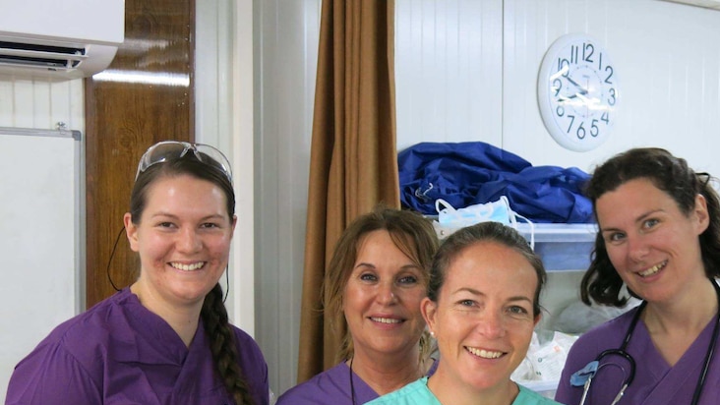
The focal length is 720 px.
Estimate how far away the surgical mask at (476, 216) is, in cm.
242.2
